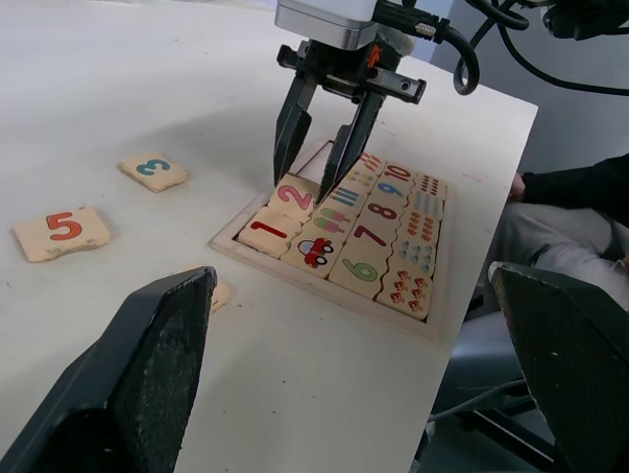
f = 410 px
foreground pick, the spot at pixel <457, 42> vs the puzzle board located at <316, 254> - the spot at pixel <457, 42>
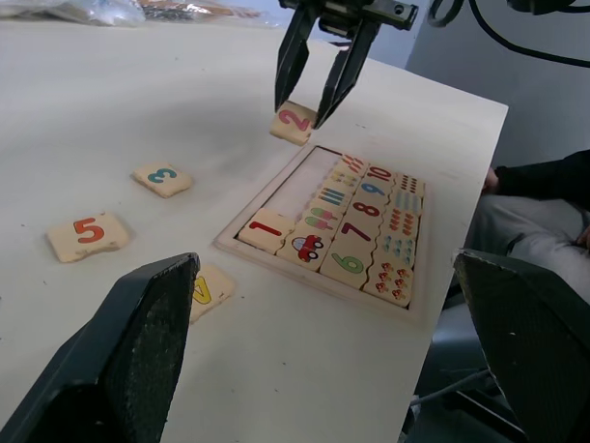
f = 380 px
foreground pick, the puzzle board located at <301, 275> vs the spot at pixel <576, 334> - the spot at pixel <576, 334>
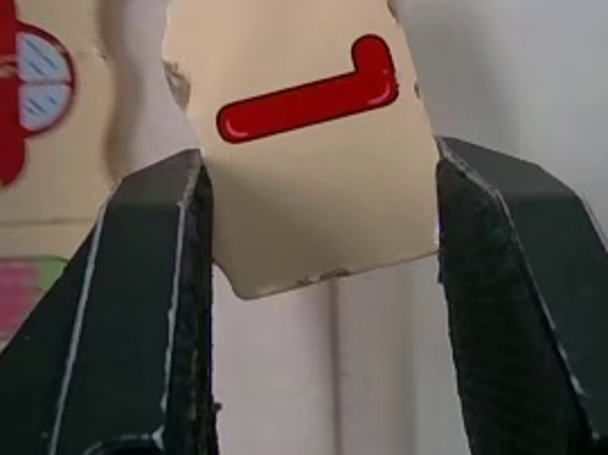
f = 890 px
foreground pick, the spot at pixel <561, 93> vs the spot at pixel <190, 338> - the spot at pixel <190, 338>
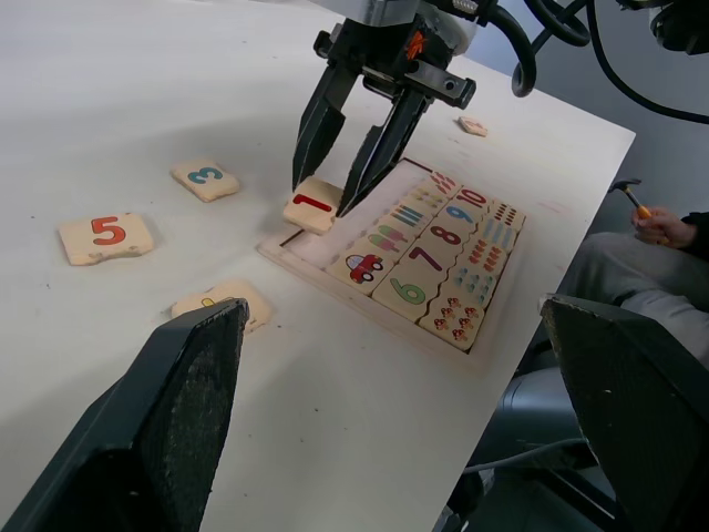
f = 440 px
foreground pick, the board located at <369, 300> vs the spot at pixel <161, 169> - the board located at <369, 300>
